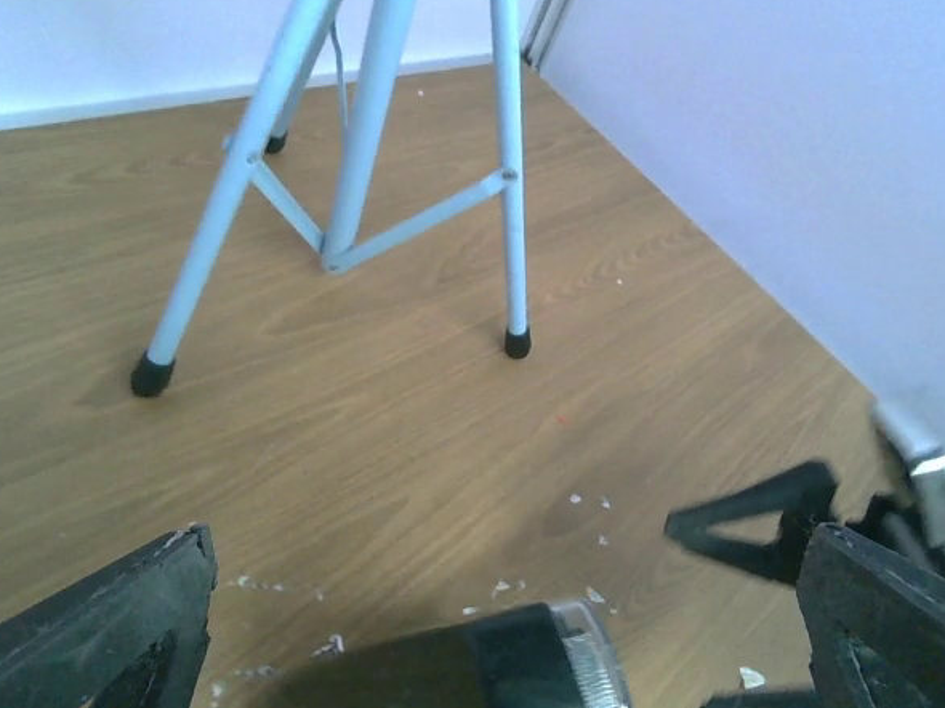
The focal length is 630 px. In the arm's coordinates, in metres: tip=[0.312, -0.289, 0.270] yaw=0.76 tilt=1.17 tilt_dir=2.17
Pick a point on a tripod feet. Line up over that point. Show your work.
Tripod feet: pixel (514, 340)
Where the gripper would land: below the image
Offset right in the image ≈ 0.095 m
Offset up in the image ≈ 0.255 m
Image right, in the arm's axes = (cos(yaw), sin(yaw)) = (cos(0.76), sin(0.76)) = (0.725, 0.689)
Image up, in the arm's axes = (-sin(yaw), cos(yaw)) = (-0.689, 0.725)
Move = offset right · image right + offset up · image up = 0.095 · (0.725, 0.689) + 0.255 · (-0.689, 0.725) = (-0.107, 0.250) m
Goal = tip + move = (0.312, -0.289) + (-0.107, 0.250) = (0.205, -0.039) m
Length of the move = √((-0.107)² + 0.250²) = 0.272 m
Lined up to begin with (within 0.02 m)? 0.272 ≥ 0.02, so no
